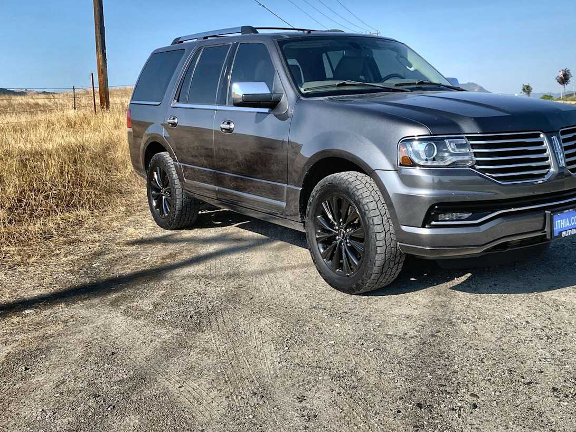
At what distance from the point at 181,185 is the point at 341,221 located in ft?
8.63

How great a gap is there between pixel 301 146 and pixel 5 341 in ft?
7.82

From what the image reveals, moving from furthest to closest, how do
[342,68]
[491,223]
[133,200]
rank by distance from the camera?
1. [133,200]
2. [342,68]
3. [491,223]

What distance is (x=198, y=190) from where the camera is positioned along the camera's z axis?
20.0ft

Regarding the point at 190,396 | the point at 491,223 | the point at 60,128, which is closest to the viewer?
the point at 190,396

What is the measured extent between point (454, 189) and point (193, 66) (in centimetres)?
354

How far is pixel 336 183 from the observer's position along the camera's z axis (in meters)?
4.18

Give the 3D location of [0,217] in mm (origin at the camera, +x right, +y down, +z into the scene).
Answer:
(-3129, 5, 6807)

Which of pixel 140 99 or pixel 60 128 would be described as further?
pixel 60 128

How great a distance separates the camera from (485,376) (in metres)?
3.01

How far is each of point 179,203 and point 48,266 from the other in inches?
56.2

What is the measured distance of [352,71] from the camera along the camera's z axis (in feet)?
16.7

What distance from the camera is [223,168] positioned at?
18.2 feet

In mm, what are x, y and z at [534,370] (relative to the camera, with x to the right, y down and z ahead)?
(1285, 806, 3031)

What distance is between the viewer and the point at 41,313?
4442 mm

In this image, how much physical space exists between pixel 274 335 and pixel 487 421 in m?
1.49

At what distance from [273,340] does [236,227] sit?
3.18 m

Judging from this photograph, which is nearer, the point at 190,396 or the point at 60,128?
the point at 190,396

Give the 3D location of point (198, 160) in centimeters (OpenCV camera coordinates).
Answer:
(-88, -56, 595)

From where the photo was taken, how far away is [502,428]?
2558mm

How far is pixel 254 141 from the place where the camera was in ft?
16.7

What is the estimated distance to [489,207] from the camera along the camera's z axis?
3.68 m

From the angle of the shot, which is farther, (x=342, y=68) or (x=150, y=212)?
(x=150, y=212)
